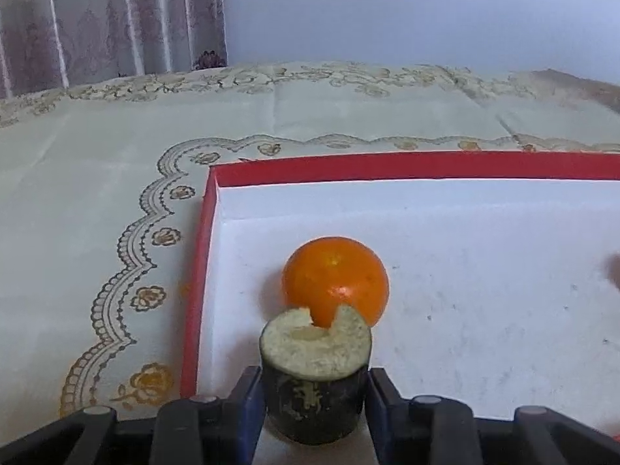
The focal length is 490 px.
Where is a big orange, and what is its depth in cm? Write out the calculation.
Pixel: (329, 273)
Opposite edges: (283, 284), (388, 279)
Size in the image = sqrt((388 - 283)^2 + (284 - 279)^2) = 105 px
Physical size ≈ 4.1 cm
Distance = focal length * physical size / size in the image = 490 * 4.1 / 105 = 19.1 cm
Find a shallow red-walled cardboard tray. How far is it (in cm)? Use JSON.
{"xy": [550, 176], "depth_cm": 28.1}
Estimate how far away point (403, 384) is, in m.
0.179
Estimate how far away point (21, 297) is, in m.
0.218
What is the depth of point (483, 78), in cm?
54.0
